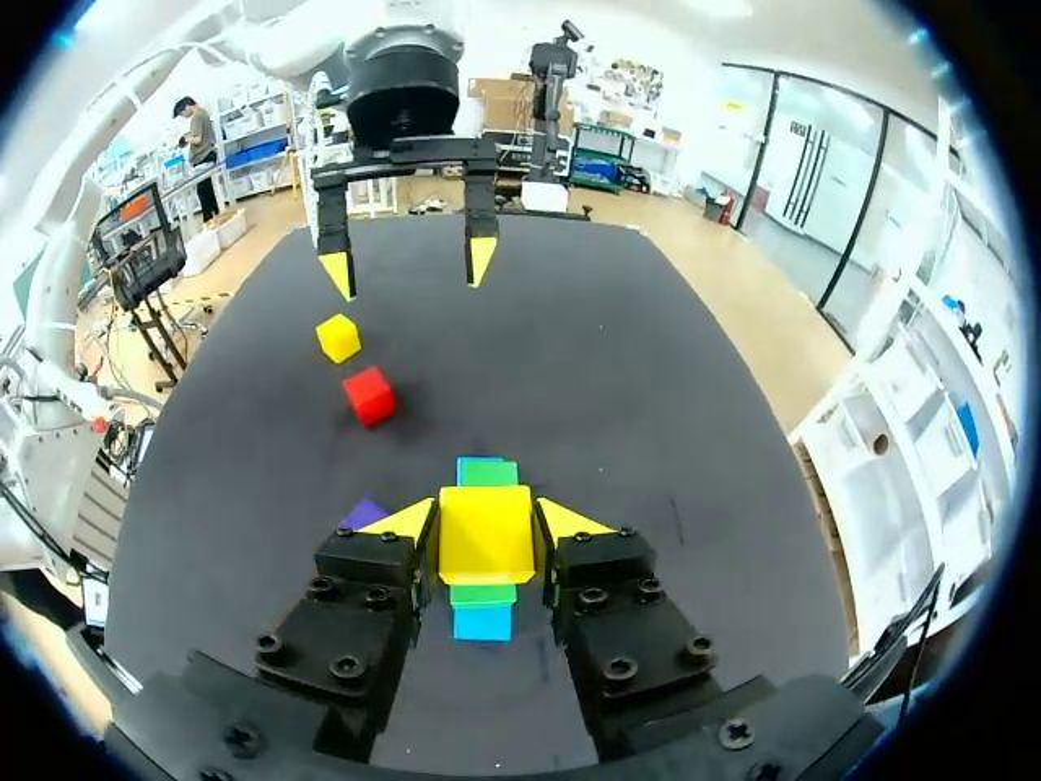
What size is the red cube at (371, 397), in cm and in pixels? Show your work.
Physical size ≈ 4.1 cm
Edge pixels: (359, 372), (382, 419)
Size in the image = sqrt((382 - 359)^2 + (419 - 372)^2) = 52 px
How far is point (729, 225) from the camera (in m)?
3.38
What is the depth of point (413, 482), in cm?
23.3
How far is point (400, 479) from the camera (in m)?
0.23
